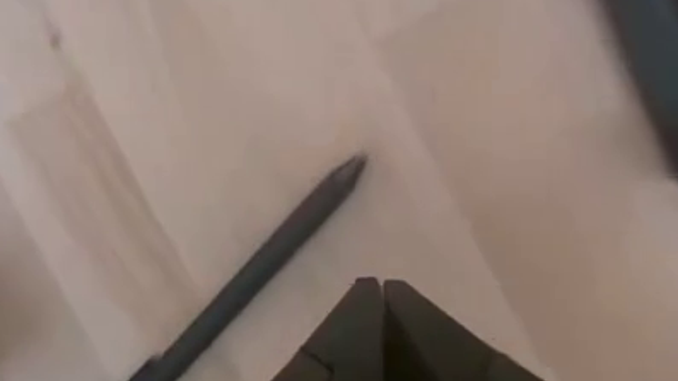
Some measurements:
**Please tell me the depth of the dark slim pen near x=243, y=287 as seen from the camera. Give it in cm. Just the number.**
18.4

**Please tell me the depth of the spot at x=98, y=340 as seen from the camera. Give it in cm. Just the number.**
19.8

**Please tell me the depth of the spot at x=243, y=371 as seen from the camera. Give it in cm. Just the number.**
19.1

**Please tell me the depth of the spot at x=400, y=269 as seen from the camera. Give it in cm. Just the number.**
18.2

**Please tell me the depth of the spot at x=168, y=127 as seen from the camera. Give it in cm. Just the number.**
19.0

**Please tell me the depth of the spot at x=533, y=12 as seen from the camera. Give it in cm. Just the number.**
17.3

